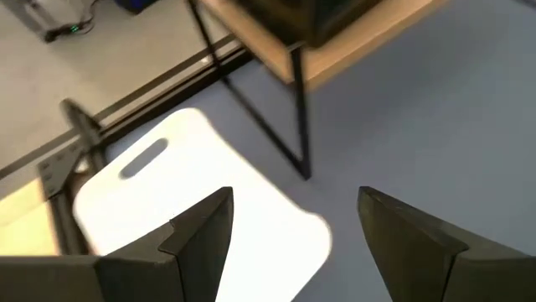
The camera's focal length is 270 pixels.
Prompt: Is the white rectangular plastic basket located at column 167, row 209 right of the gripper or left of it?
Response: left

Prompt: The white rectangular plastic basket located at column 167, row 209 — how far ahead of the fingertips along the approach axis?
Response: 4.5 inches

